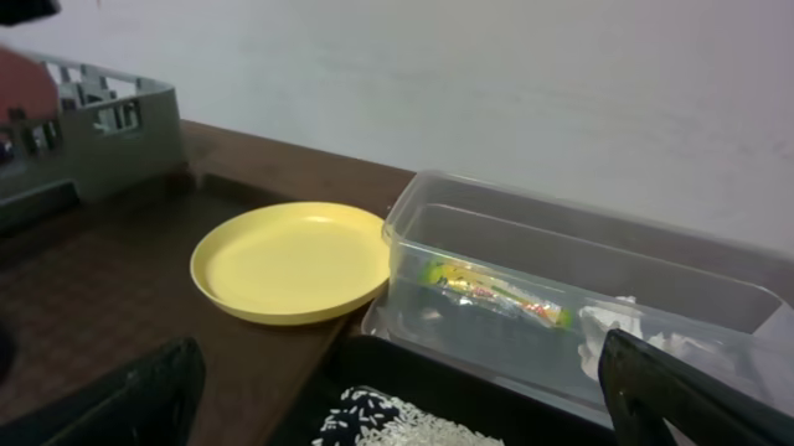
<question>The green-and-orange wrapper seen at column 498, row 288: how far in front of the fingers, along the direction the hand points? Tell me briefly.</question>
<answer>Something like 21.8 cm.</answer>
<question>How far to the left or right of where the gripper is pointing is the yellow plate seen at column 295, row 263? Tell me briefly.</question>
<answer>I'd say 9.6 cm to the left.</answer>
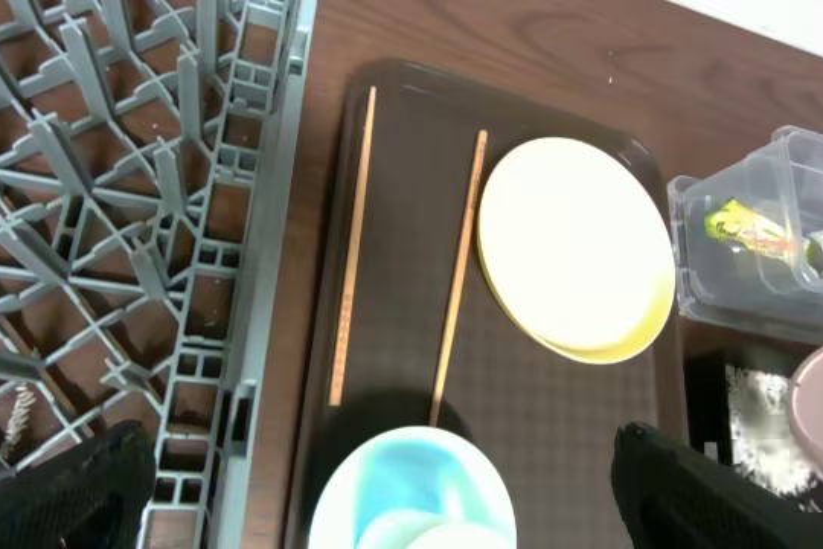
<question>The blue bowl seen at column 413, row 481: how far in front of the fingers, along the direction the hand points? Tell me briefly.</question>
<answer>Something like 15.1 cm.</answer>
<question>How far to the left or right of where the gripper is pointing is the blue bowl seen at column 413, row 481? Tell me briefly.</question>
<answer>I'd say 2.3 cm to the right.</answer>
